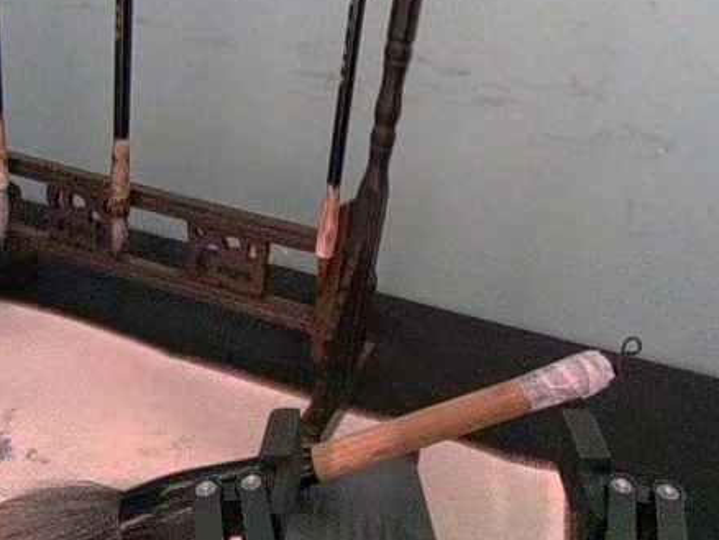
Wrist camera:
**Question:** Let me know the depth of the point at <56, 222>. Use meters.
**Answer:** 0.392 m

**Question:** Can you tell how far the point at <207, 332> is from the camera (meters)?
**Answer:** 0.432 m

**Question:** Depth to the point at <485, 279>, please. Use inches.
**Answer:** 19.6 in

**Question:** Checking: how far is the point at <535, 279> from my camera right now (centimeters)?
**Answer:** 48.5 cm

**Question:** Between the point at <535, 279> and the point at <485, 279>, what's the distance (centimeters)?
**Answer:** 3.9 cm

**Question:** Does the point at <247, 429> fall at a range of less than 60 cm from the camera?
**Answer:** yes

